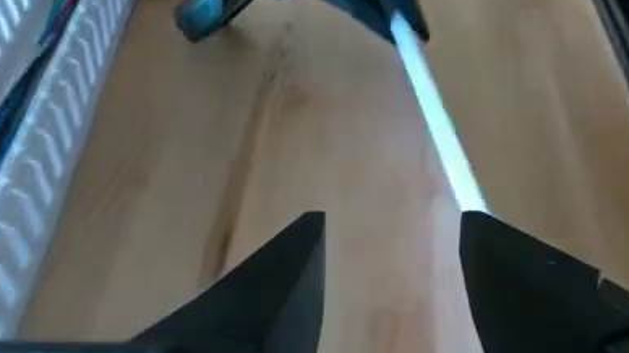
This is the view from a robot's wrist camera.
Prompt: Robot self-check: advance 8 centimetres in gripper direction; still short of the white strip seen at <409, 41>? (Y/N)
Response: Y.

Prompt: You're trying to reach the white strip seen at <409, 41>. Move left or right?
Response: Right.

